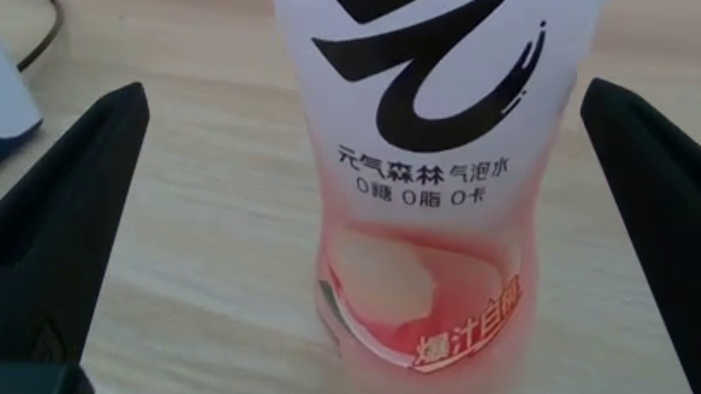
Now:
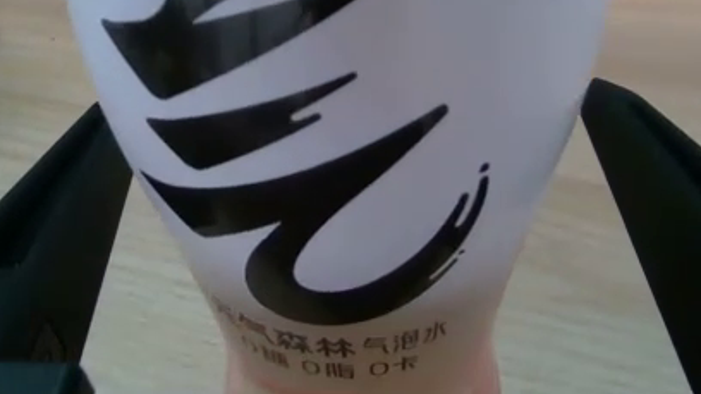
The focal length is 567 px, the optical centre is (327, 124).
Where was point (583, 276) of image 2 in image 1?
[604, 211]
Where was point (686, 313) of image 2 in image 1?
on the gripper
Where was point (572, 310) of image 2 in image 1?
[595, 238]
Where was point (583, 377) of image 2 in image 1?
[602, 288]
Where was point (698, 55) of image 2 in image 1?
out of view
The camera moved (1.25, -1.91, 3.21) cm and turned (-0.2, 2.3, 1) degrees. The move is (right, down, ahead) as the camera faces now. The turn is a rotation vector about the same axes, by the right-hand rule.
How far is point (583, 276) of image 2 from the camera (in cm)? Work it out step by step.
Match in image 1: (604, 211)
Lens distortion: small
Corrected for the turn = (604, 211) rotated by (0.2, -2.3, -1) degrees = (578, 203)
Parallax in y = 203 - 276 = -73 px
Pixels from centre = 203 - 124 = 79 px
Depth = (focal length · move down - pixels from centre · move ahead) / parallax = (567 · (-1.91) - 79 · 3.21) / (-73) = (-1082.97 - 253.59) / (-73) = -1336.56 / (-73) = 18.3 cm
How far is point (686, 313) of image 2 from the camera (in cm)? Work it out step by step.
Match in image 1: it moves with the camera, so can't triangulate
Depth ≈ 8.9 cm
